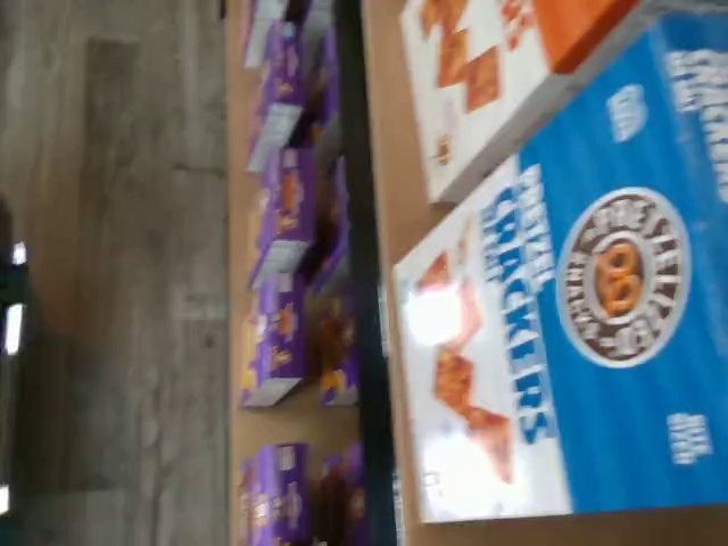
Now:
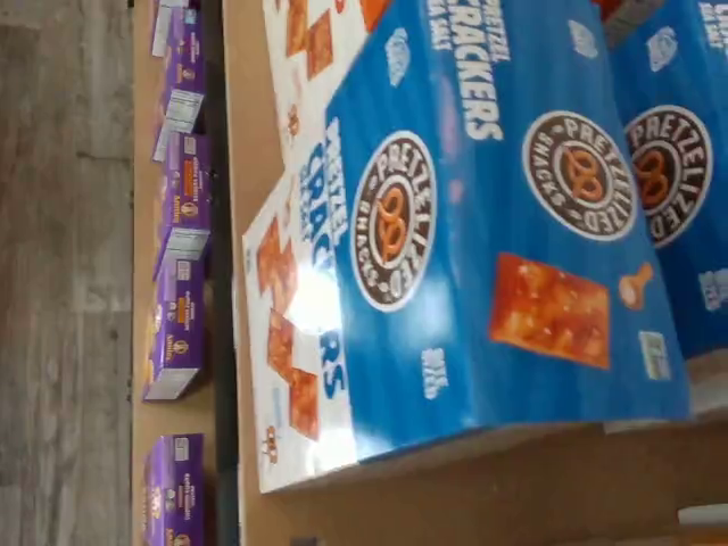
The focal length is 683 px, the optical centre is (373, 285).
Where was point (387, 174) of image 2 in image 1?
[610, 228]
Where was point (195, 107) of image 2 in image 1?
[292, 120]
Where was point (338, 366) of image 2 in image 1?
[541, 413]
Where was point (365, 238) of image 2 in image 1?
[580, 290]
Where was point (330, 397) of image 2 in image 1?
[530, 443]
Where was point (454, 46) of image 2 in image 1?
[700, 107]
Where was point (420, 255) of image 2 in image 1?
[663, 316]
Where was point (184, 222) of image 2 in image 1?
[286, 234]
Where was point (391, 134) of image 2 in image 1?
[618, 189]
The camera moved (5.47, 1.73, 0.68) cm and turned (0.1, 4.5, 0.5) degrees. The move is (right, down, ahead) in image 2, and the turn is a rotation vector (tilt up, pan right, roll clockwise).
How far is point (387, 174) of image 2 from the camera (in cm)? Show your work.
Same point in image 1: (610, 228)
Lens distortion: small
With the camera's turn undone = (610, 228) rotated by (-0.1, -4.5, -0.5) degrees = (551, 229)
Parallax in x = 551 - 387 = 164 px
Pixels from centre = 551 - 373 = 178 px
Depth = (focal length × move right - pixels from centre × move ahead) / parallax = (683 × 5.47 - 178 × 0.68) / 164 = (3736.01 - 121.04) / 164 = 3614.97 / 164 = 22.0 cm
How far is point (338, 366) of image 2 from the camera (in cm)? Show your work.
Same point in image 1: (541, 413)
Lens distortion: small
With the camera's turn undone = (541, 413) rotated by (-0.1, -4.5, -0.5) degrees = (486, 411)
Parallax in x = 486 - 338 = 148 px
Pixels from centre = 486 - 373 = 113 px
Depth = (focal length × move right - pixels from centre × move ahead) / parallax = (683 × 5.47 - 113 × 0.68) / 148 = (3736.01 - 76.84) / 148 = 3659.17 / 148 = 24.7 cm
